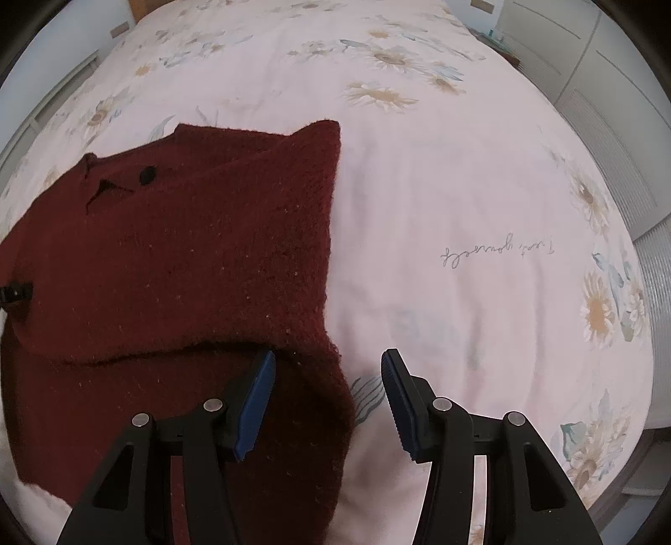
Depth-wise, of the surface at (x=290, y=164) and the pale floral sheet seen at (x=482, y=189), the nearer is the surface at (x=290, y=164).
The nearer to the camera, of the surface at (x=461, y=292) and the surface at (x=468, y=487), is the surface at (x=468, y=487).
The sweater seen at (x=189, y=260) sits 15.7 cm from the camera.
Depth-wise, of the surface at (x=179, y=177) and the surface at (x=334, y=325), the nearer is the surface at (x=334, y=325).
Between the surface at (x=493, y=442) and the surface at (x=209, y=341), the one more in the foreground is the surface at (x=493, y=442).
The straight-line distance between the pale floral sheet seen at (x=482, y=189) and the sweater seen at (x=189, y=260) is 25.0 cm.
